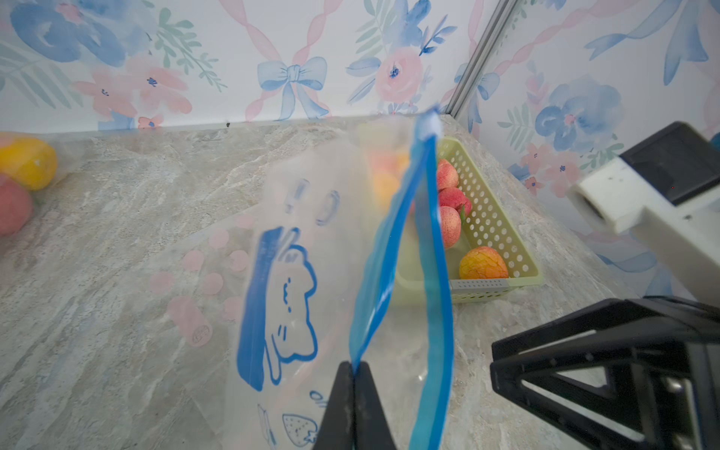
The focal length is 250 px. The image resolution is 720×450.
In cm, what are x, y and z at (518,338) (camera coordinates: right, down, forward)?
(10.5, 6.6, 16.2)

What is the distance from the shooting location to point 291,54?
18.83 inches

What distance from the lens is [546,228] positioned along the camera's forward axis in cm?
52.8

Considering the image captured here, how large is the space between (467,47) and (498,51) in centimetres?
8.3

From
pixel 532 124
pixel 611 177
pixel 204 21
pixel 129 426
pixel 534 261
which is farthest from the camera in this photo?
pixel 532 124

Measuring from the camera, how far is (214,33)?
0.406 meters

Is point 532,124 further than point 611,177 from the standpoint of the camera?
Yes

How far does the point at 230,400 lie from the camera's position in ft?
0.793

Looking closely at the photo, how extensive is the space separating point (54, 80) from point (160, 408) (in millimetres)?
448

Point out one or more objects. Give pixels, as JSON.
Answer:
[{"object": "bag", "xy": [296, 253]}]

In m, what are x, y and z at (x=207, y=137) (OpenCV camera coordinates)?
(-0.259, -0.150, 0.444)

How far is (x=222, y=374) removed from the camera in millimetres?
252

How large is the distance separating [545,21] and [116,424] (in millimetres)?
923

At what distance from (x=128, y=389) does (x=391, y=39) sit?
67.5 cm

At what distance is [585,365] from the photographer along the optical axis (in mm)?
119

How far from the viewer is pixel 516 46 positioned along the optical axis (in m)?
0.615

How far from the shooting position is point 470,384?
0.305 m

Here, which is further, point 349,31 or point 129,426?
point 349,31
